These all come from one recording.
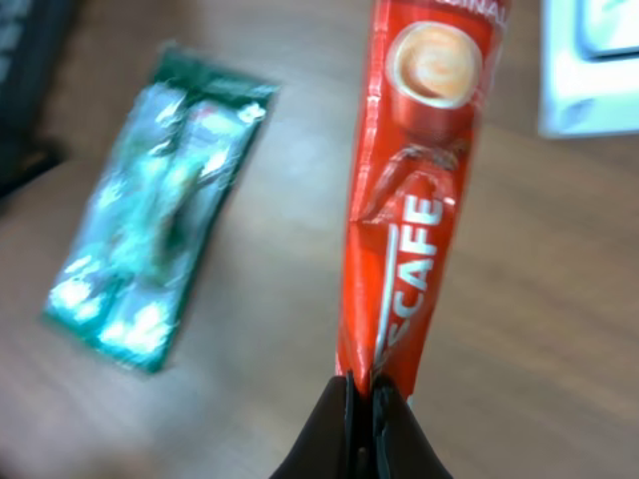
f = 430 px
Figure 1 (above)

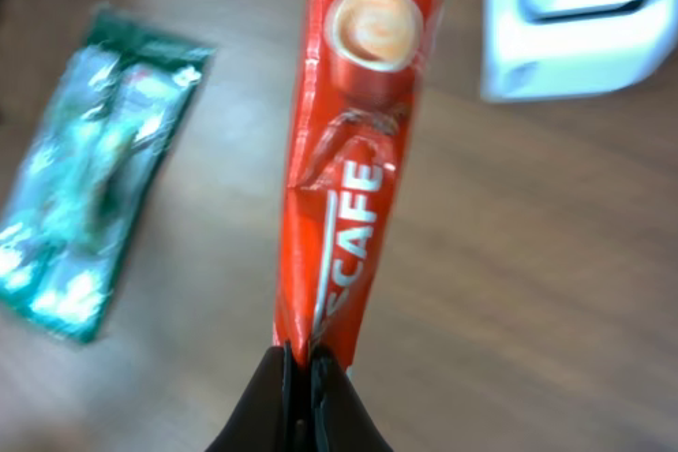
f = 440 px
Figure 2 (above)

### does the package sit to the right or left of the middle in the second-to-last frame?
left

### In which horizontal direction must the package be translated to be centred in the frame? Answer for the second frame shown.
right

